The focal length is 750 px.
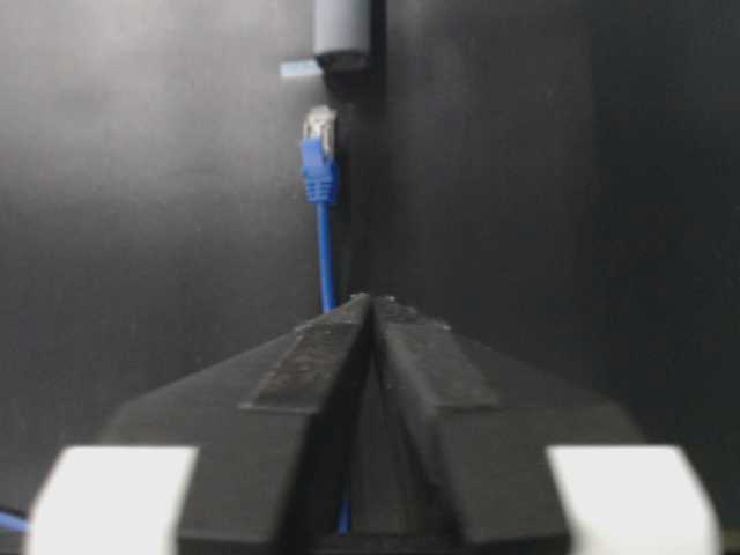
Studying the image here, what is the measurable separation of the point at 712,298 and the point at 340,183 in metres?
0.146

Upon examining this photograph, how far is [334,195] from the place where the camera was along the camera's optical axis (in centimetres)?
28.4

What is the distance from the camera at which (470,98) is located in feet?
0.967

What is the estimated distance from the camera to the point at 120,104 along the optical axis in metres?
0.300

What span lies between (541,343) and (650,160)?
8.3cm

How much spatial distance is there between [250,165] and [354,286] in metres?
0.063

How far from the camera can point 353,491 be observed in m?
0.272

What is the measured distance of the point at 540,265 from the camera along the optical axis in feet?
0.930

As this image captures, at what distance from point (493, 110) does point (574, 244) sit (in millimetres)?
61

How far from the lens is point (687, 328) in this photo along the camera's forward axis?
27.8cm

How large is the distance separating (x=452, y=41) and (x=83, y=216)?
6.33 inches

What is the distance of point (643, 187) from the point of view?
11.29 inches

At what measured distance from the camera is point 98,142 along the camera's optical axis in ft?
0.976

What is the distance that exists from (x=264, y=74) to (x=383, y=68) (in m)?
0.048

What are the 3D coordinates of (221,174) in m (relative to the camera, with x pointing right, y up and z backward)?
(-0.056, 0.045, -0.294)

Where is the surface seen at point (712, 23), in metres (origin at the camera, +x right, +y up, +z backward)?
(0.137, 0.105, -0.296)

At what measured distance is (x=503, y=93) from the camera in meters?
0.295

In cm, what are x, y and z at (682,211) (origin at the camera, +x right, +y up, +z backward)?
(12.0, 2.9, -28.5)
